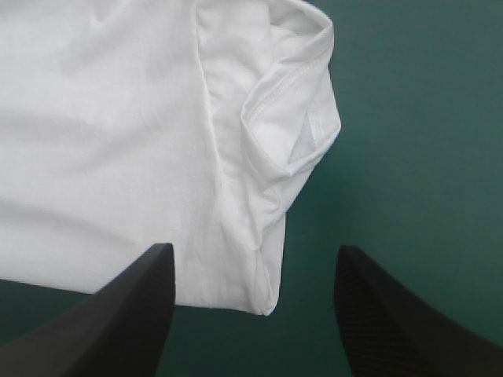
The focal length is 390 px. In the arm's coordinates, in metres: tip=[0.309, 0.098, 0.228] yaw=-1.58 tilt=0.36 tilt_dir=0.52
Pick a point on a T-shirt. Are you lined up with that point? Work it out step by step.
T-shirt: at (175, 122)
Going straight down, the gripper lands at: (291, 206)
Offset right in the image ≈ -0.080 m
Offset up in the image ≈ 0.055 m
Image right, in the arm's axes = (cos(yaw), sin(yaw)) = (cos(-1.58), sin(-1.58)) = (-0.009, -1.000)
Image up, in the arm's axes = (-sin(yaw), cos(yaw)) = (1.000, -0.009)
Move = offset right × image right + offset up × image up = -0.080 × (-0.009, -1.000) + 0.055 × (1.000, -0.009) = (0.056, 0.080) m
Goal = tip + move = (0.309, 0.098) + (0.056, 0.080) = (0.365, 0.178) m
Length of the move = √(0.056² + 0.080²) = 0.098 m
Lined up (within 0.02 m)? 0.098 ≥ 0.02, so no
